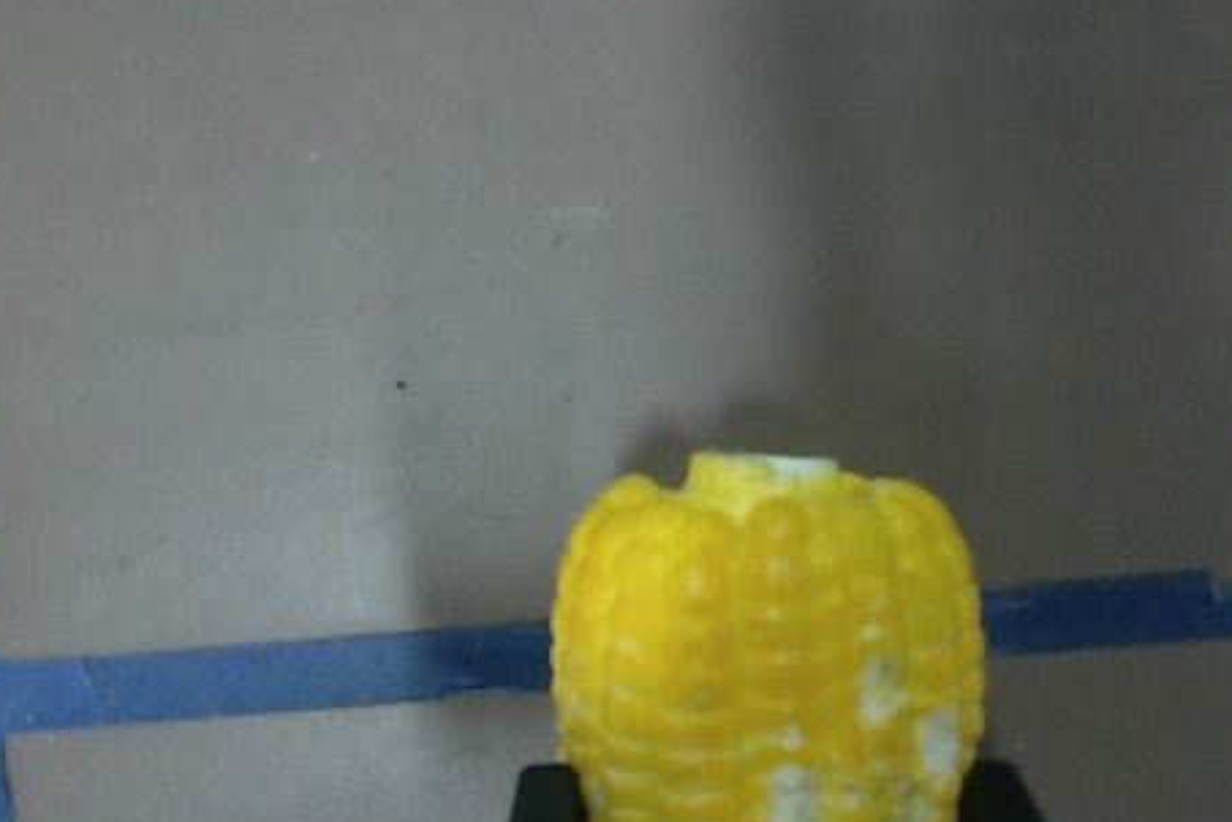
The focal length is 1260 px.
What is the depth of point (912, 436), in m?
0.17
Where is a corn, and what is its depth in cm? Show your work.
Position in the image: (771, 640)
Edge pixels: (561, 743), (974, 743)
Size in the image = 974 - 561 = 413 px
Physical size ≈ 4.4 cm
Distance = focal length × physical size / size in the image = 1260 × 4.4 / 413 = 13.4 cm
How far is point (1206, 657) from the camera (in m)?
0.17
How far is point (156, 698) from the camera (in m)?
0.17
